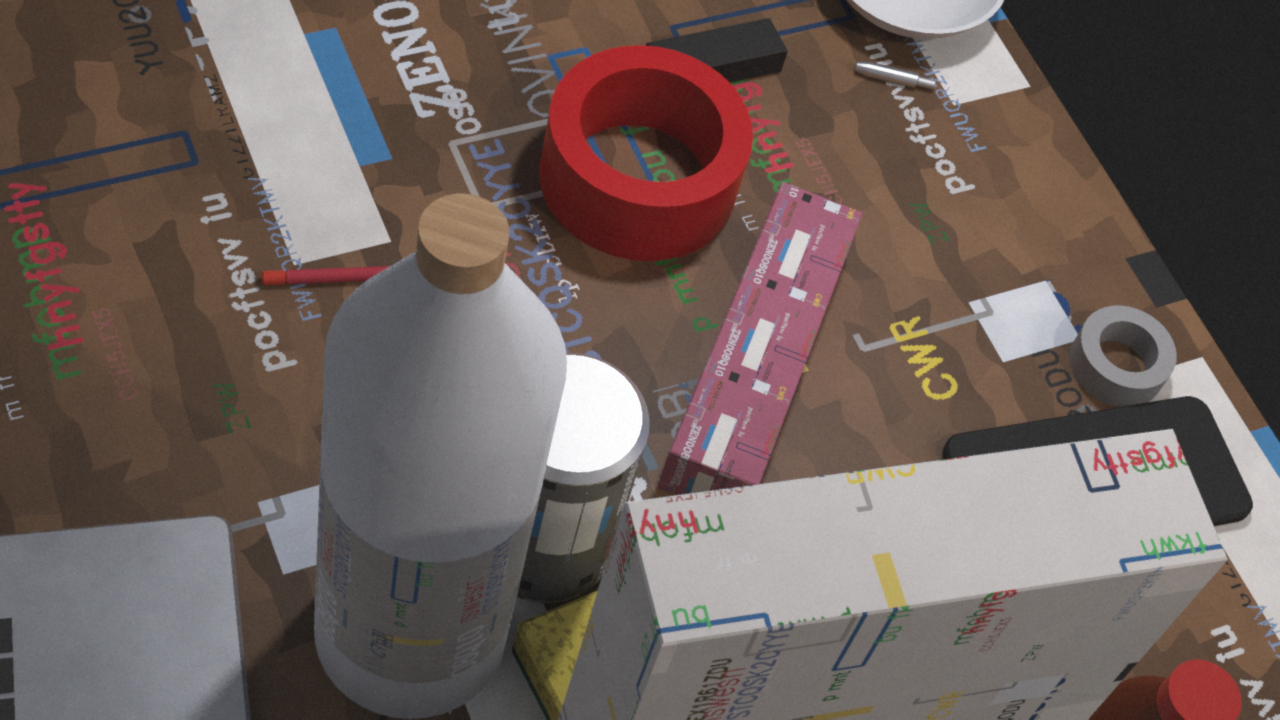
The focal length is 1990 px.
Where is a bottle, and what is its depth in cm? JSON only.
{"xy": [432, 465], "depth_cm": 70.1}
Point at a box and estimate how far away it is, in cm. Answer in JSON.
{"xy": [761, 345], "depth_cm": 98.7}
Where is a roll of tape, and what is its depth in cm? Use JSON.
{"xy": [1132, 335], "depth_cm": 106.0}
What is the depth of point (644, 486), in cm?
97.5
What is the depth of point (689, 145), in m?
1.093
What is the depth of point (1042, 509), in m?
0.653
